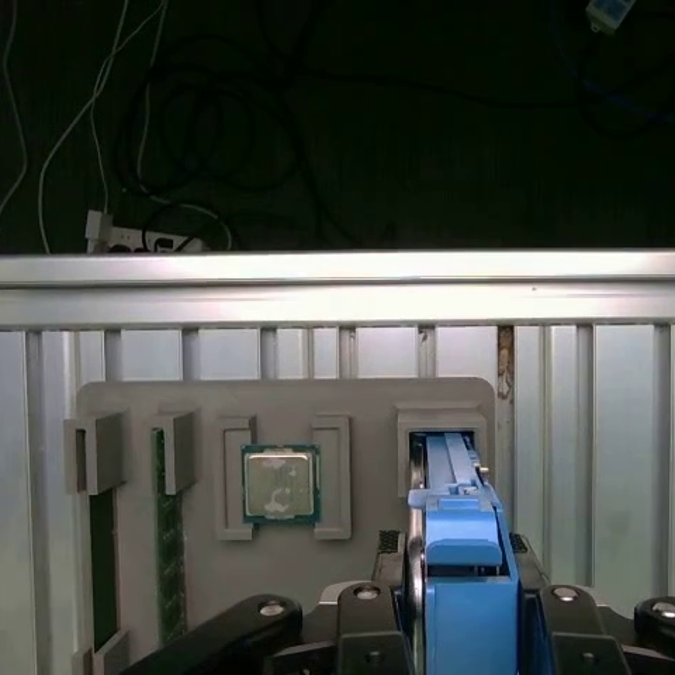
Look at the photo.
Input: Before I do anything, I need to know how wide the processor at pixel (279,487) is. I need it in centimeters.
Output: 3.6 centimeters
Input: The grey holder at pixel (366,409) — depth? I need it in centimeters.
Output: 27.3 centimeters
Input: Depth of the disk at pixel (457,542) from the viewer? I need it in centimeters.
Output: 12.9 centimeters
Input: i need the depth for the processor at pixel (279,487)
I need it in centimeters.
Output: 26.1 centimeters
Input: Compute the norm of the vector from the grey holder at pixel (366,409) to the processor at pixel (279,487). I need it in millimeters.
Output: 55 millimeters
